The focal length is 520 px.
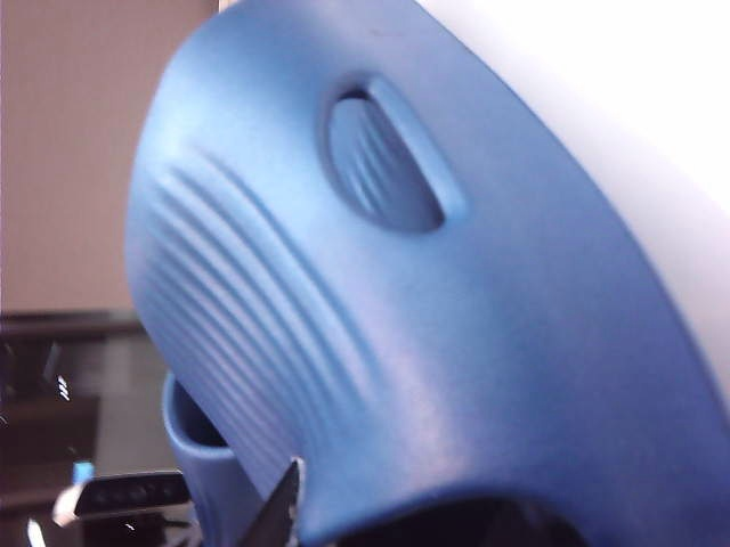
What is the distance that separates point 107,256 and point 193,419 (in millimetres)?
552

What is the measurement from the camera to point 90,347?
3.27 metres

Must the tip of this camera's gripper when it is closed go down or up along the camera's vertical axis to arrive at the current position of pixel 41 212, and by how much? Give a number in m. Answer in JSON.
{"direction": "up", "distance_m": 0.106}

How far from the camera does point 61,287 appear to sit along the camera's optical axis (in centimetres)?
68.9

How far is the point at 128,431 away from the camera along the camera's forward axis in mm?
3035

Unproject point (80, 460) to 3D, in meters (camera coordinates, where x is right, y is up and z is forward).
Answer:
(-1.651, -1.074, 2.955)

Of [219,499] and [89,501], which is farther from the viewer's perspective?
[89,501]

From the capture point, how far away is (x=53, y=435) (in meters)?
3.02

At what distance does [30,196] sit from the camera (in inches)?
23.10

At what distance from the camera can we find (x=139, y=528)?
0.31m

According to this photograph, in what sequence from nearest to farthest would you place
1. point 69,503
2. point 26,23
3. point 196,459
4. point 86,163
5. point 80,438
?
point 196,459
point 69,503
point 26,23
point 86,163
point 80,438

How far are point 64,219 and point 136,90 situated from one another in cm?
19.2

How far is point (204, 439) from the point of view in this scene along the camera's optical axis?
20.0 cm

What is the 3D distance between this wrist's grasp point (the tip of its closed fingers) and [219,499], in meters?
0.12

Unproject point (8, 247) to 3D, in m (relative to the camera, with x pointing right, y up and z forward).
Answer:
(-0.435, 0.029, 0.624)

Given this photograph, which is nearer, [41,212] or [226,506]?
[226,506]

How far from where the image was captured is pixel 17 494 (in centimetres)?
284.8

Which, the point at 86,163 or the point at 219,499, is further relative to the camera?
the point at 86,163

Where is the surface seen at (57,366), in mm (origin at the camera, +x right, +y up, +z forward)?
(-1935, -583, 3214)

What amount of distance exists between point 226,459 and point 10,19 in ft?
1.59

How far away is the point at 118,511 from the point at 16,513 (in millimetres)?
3274

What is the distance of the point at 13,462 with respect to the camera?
2926mm

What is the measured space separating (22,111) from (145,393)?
295.7 centimetres

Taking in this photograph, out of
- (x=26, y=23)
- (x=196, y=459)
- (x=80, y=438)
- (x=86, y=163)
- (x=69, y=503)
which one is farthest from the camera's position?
(x=80, y=438)

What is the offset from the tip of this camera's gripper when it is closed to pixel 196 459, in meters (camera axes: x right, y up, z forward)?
(-0.054, -0.031, 0.092)

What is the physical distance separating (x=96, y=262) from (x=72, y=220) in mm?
74
